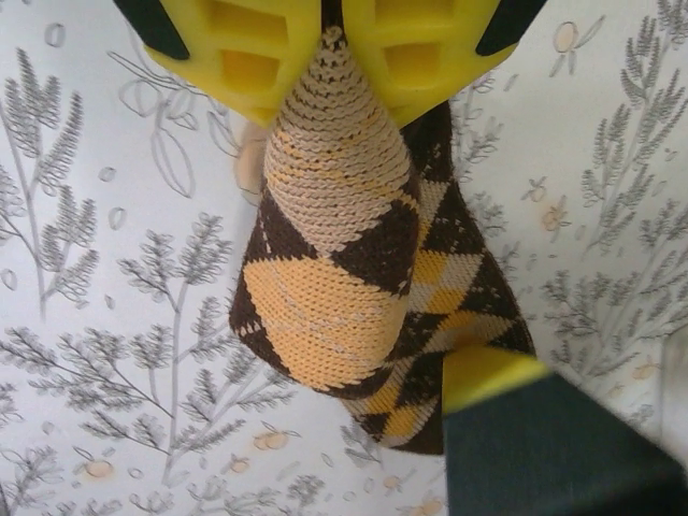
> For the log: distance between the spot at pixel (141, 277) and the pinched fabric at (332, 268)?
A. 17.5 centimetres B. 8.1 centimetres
B
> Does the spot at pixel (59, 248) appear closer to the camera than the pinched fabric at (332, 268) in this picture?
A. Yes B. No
B
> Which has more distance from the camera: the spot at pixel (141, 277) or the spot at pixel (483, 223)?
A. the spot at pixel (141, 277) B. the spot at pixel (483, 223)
B
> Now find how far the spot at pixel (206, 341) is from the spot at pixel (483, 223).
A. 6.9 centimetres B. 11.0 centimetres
B
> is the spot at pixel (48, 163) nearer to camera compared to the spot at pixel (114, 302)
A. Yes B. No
A
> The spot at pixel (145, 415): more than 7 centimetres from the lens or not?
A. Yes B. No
A
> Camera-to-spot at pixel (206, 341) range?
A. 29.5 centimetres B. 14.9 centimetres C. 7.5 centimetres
B
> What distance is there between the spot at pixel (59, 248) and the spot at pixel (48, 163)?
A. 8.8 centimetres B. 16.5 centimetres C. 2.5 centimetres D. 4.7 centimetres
C
